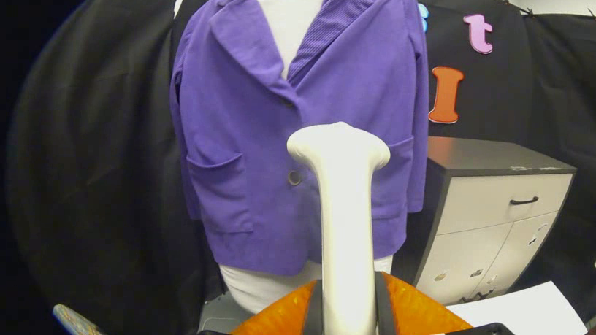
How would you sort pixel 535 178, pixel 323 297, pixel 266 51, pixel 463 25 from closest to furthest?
pixel 323 297, pixel 266 51, pixel 535 178, pixel 463 25

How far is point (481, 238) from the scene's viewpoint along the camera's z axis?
16.70 inches

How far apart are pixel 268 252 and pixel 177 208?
878 millimetres

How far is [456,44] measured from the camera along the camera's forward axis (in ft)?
2.683

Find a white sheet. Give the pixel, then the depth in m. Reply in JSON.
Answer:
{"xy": [524, 317], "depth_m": 0.327}

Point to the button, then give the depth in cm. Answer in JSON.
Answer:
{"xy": [294, 177], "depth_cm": 35.9}

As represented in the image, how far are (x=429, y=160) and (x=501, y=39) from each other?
1172mm

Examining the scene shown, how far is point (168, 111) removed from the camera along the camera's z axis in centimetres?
99.4

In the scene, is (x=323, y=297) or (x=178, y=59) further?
(x=178, y=59)

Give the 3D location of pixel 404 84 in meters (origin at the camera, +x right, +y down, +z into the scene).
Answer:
(0.159, -0.155, 0.330)

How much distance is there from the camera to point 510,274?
50.1 cm

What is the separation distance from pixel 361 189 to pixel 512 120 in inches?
53.17

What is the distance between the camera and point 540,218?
40.3cm

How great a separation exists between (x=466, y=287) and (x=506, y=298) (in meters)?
0.190

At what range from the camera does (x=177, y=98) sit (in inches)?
14.13

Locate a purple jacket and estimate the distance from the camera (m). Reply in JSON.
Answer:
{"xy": [309, 117], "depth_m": 0.340}

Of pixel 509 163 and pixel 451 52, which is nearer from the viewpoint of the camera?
pixel 509 163

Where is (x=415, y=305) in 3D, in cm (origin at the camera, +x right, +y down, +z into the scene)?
(5.2, 7.5, 8.4)

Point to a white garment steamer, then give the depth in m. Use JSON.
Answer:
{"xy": [344, 233], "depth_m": 0.130}

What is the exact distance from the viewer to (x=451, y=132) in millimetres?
968

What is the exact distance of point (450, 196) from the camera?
0.382m

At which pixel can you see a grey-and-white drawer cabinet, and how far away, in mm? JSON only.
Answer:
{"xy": [498, 219], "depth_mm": 402}
